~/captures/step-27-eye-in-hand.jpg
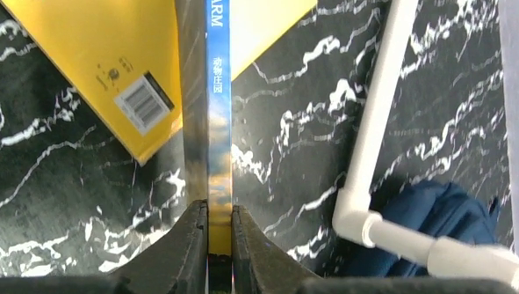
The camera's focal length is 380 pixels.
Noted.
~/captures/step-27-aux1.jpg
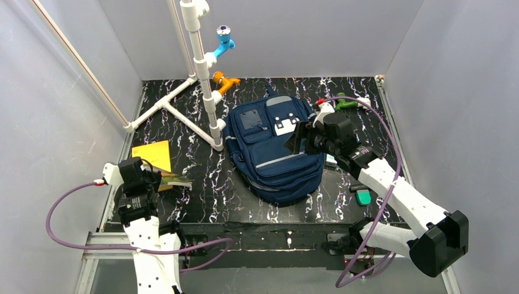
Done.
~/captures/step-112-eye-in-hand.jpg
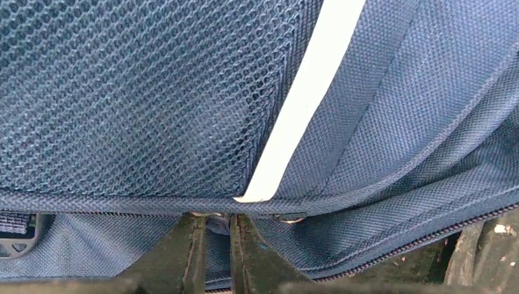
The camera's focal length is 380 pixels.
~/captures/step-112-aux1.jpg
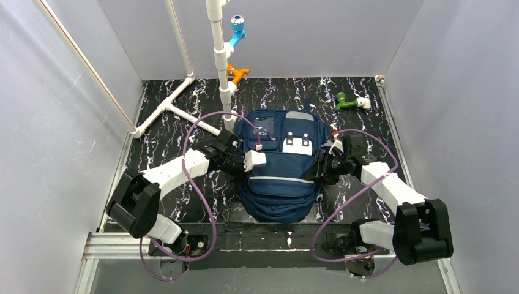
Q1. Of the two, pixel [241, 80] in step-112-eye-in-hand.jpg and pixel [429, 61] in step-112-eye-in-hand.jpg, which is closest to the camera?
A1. pixel [241, 80] in step-112-eye-in-hand.jpg

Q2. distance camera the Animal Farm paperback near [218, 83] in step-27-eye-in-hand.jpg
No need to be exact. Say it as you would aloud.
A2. thirteen centimetres

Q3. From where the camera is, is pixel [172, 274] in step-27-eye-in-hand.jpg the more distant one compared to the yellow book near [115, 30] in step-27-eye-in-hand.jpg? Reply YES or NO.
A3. NO

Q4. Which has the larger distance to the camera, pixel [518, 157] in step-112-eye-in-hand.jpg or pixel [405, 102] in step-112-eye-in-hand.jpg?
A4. pixel [518, 157] in step-112-eye-in-hand.jpg

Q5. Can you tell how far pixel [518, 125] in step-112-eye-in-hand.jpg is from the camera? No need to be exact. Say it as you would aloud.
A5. fifteen centimetres

